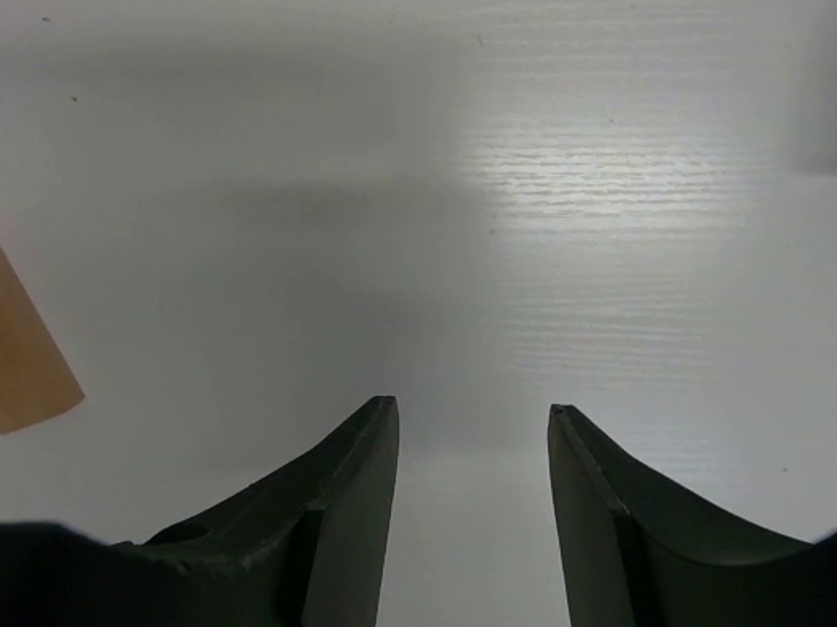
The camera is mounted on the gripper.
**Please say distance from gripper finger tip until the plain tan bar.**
16.7 cm

